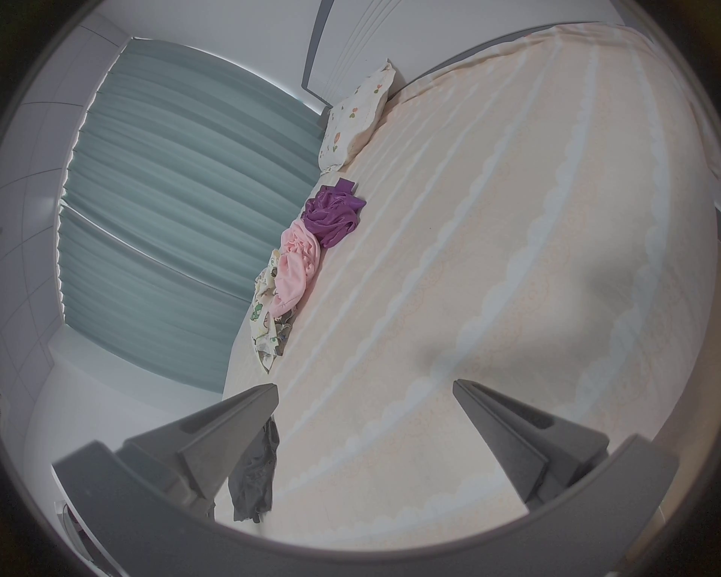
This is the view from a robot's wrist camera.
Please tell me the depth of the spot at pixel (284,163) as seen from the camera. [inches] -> Roughly 51.7 inches from the viewpoint.
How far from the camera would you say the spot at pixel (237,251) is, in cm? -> It's about 149.3 centimetres away.
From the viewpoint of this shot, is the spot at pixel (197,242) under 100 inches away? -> Yes.
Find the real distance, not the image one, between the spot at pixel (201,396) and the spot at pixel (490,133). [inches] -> 126.4 inches or so.
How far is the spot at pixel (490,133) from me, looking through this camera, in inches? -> About 6.4 inches from the camera.
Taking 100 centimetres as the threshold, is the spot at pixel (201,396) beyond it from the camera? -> Yes.
